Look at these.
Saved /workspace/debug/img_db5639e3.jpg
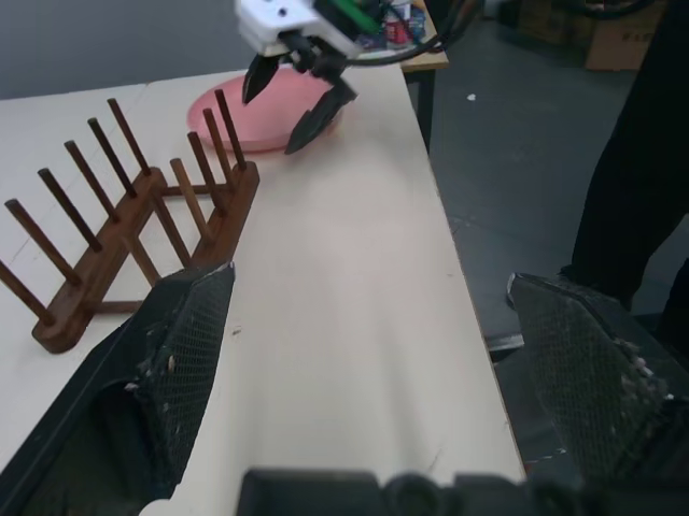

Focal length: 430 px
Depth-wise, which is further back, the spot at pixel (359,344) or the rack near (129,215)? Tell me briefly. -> Looks like the rack near (129,215).
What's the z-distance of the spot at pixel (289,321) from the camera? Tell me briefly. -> Close to 29.2 centimeters.
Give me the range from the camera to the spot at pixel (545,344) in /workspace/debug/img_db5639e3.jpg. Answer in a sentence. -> It's 8.8 centimeters away.
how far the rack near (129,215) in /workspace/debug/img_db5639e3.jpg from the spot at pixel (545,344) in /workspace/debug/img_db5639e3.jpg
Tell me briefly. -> Estimated: 36.8 centimeters.
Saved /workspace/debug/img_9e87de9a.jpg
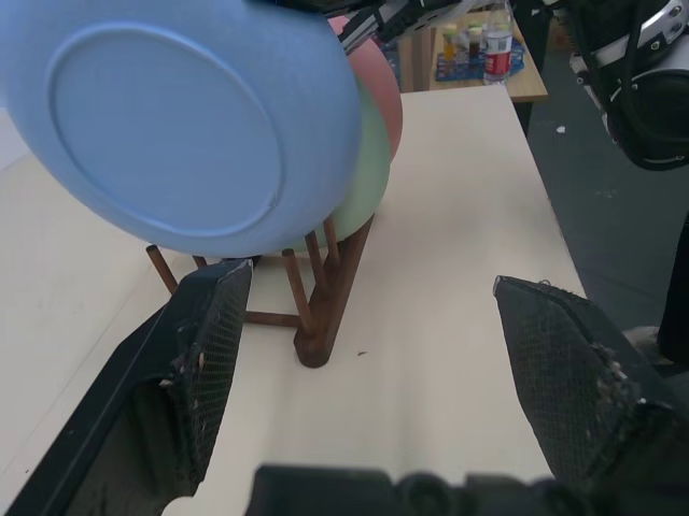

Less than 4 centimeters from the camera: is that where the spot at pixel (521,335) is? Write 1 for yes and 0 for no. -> 0
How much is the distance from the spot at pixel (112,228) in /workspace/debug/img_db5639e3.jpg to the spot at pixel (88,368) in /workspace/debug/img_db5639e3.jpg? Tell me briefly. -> Around 33.5 centimeters, point to point.
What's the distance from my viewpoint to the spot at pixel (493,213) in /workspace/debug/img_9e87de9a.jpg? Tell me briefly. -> 39.5 centimeters.
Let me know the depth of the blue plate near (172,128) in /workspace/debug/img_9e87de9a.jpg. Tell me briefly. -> Somewhere near 17.4 centimeters.
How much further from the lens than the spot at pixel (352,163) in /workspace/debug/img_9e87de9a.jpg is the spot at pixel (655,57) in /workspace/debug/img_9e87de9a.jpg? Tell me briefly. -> Just about 7.8 centimeters.
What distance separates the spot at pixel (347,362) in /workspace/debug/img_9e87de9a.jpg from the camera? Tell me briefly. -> Maybe 29.7 centimeters.
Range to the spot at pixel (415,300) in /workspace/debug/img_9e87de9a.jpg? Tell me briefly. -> Estimated at 32.9 centimeters.
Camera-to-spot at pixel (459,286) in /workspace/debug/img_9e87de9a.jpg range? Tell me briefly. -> 33.3 centimeters.
